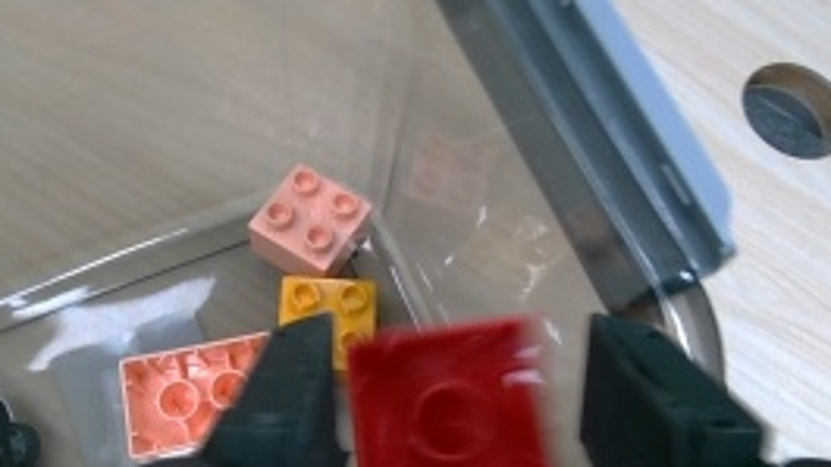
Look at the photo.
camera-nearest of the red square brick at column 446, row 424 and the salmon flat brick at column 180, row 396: red square brick
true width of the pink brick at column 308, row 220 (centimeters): 3.4
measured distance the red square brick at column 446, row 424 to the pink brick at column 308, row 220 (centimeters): 15.5
